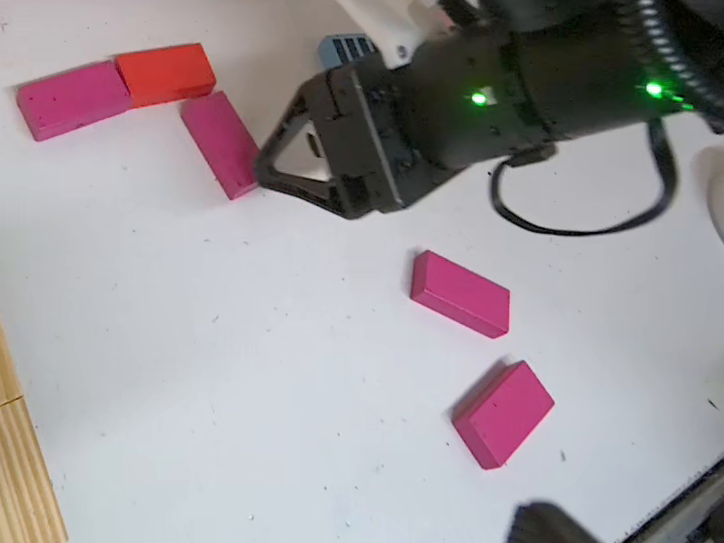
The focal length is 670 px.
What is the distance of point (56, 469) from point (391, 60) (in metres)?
0.234

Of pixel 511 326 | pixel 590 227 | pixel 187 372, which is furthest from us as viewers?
pixel 590 227

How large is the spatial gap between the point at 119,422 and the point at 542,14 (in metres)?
0.244

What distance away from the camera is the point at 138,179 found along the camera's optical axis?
0.361 metres

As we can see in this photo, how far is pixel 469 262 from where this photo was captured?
1.547 feet

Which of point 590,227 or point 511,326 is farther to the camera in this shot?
point 590,227

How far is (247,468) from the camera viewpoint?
345mm

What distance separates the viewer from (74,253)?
32.8 centimetres

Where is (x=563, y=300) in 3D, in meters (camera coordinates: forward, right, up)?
(0.502, 0.124, -0.013)

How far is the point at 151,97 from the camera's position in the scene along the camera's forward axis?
371mm

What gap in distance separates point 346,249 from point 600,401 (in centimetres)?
18.4

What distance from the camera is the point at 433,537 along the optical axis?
1.277 feet

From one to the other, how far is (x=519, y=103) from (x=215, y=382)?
0.191 meters

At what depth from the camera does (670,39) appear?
22.3 centimetres

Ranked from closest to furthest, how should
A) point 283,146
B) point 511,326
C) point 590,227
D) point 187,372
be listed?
point 187,372, point 283,146, point 511,326, point 590,227

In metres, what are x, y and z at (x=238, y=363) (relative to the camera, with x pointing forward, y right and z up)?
(0.360, -0.068, -0.045)

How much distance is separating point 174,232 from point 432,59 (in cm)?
16.1

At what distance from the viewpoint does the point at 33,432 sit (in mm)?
282

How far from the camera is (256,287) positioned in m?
0.380

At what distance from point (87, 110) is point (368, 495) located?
0.242 metres

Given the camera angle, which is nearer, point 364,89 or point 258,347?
point 364,89

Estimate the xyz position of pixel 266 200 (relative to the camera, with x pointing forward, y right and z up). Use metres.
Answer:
(0.401, -0.059, 0.040)

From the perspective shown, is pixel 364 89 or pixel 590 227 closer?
pixel 364 89
